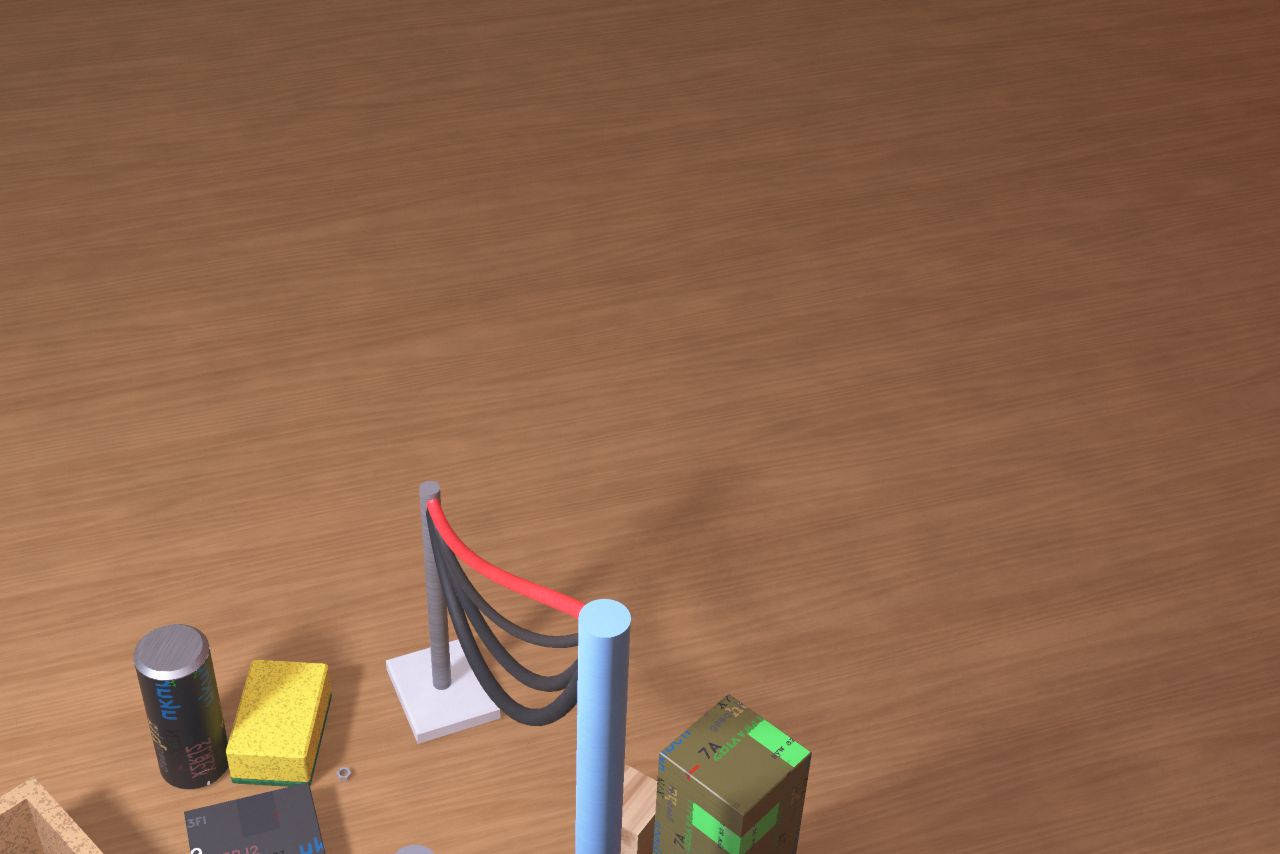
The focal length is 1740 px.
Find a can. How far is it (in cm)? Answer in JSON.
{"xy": [182, 705], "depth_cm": 124.6}
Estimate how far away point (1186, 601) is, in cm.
149.6
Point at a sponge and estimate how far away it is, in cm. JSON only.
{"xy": [279, 723], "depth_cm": 131.5}
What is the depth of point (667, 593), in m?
1.483
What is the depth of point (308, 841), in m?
1.251
